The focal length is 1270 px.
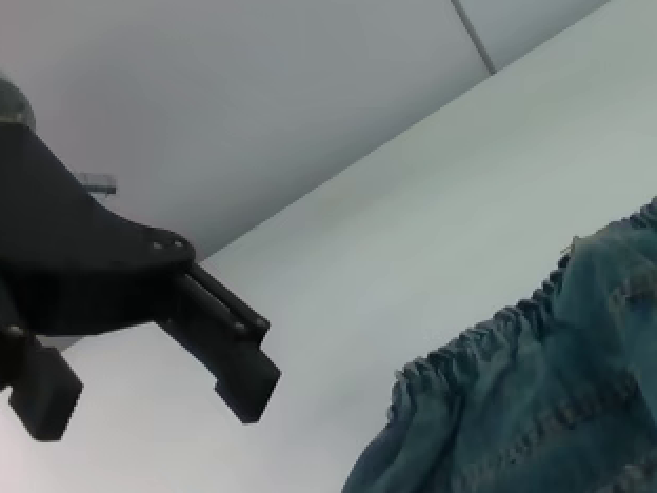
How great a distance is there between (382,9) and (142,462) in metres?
0.317

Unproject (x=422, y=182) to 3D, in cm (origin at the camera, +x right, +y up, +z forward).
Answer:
(5.4, 3.7, 73.7)

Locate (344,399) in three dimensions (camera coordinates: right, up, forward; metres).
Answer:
(0.007, -0.067, 0.571)

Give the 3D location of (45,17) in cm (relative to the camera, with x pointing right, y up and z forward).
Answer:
(-16.2, 13.2, 74.7)

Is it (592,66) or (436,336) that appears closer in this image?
(436,336)

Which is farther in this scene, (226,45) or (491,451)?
(226,45)

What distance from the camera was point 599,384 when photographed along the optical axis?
0.454 meters

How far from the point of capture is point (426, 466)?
1.542 feet

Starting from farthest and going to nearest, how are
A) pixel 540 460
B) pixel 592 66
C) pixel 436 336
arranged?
pixel 592 66, pixel 436 336, pixel 540 460

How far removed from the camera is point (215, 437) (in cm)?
60.9

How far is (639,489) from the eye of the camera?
1.335 ft

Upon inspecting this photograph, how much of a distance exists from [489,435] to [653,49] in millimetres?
334

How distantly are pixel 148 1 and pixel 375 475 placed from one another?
37.6 cm

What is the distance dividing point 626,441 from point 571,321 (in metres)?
0.063

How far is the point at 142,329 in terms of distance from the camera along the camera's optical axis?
0.777 meters

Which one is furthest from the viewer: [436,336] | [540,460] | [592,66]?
[592,66]

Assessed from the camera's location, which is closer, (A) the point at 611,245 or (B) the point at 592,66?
(A) the point at 611,245

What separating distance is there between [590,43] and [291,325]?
0.269m

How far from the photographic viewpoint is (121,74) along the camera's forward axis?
30.26 inches

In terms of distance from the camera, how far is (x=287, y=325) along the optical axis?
26.44 inches

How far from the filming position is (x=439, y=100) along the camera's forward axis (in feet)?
2.675

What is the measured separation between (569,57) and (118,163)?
285mm

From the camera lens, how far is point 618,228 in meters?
0.497
